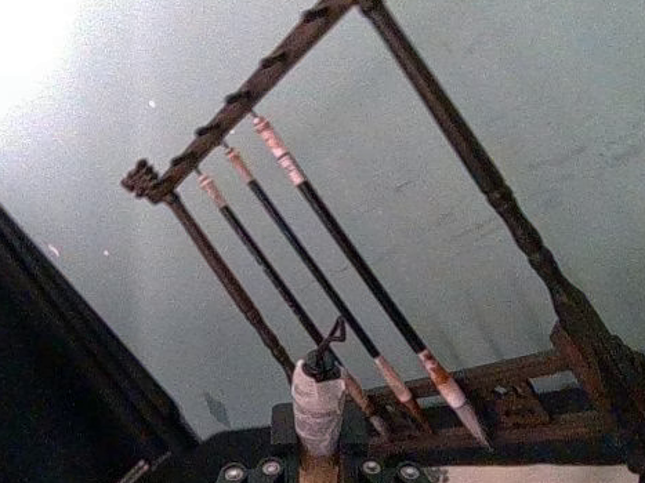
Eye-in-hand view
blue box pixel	No blue box in view
brush position in the image	(319,399)
